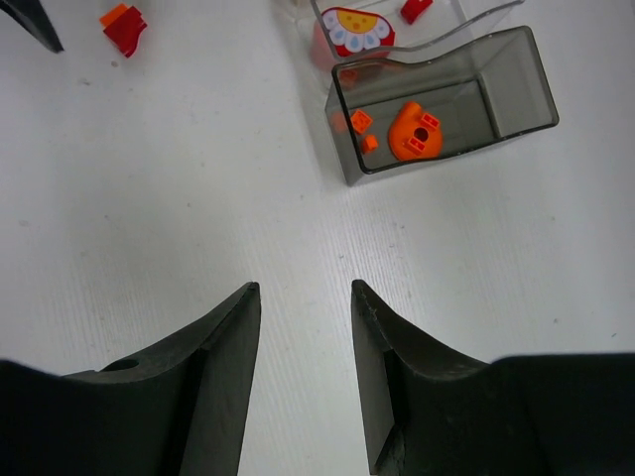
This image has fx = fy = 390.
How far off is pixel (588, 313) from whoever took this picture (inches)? 14.0 in.
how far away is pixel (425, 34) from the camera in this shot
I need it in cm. Somewhere near 35.2 cm.
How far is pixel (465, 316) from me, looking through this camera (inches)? 13.3 in or so.
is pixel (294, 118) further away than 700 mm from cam No
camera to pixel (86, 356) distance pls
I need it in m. About 0.296 m from the camera.
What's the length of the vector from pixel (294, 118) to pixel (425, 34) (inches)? ~5.7 in
